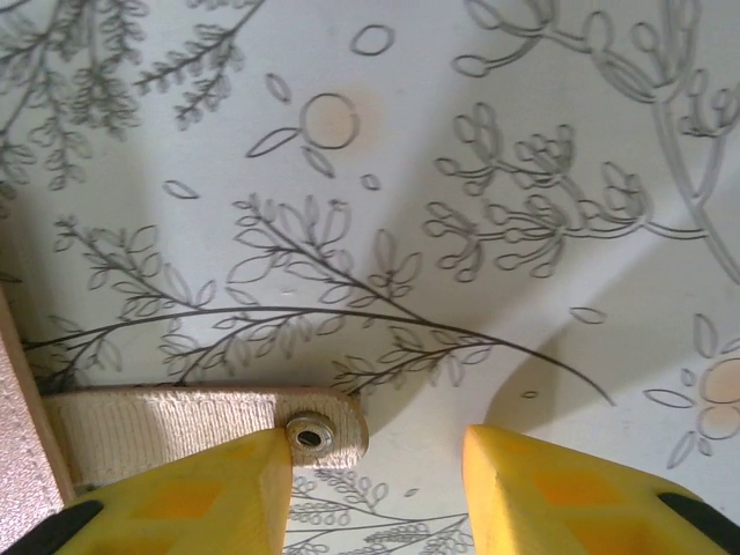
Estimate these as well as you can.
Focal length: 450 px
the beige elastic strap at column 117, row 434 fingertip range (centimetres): 5.4
